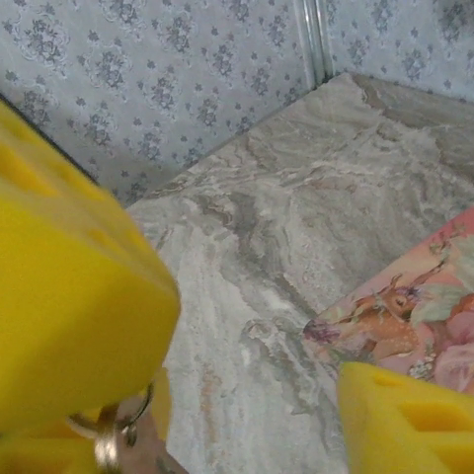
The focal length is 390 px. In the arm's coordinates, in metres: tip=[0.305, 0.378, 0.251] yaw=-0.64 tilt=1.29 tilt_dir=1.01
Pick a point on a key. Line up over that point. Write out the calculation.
Key: at (111, 446)
Where the gripper would land: (254, 383)
Gap right in the picture ~ -0.015 m
Gap up in the picture ~ -0.023 m
Picture right, in the arm's axes = (cos(yaw), sin(yaw)) = (cos(-0.64), sin(-0.64)) = (0.802, -0.597)
Picture up, in the arm's axes = (-sin(yaw), cos(yaw)) = (0.597, 0.802)
Move = gap right * picture right + gap up * picture up = -0.015 * (0.802, -0.597) + (-0.023) * (0.597, 0.802) = (-0.026, -0.009) m
Goal = tip + move = (0.305, 0.378) + (-0.026, -0.009) = (0.279, 0.369) m
Distance to move = sqrt((-0.026)**2 + (-0.009)**2) = 0.028 m
Lined up already (within 0.02 m)? 0.028 >= 0.02, so no
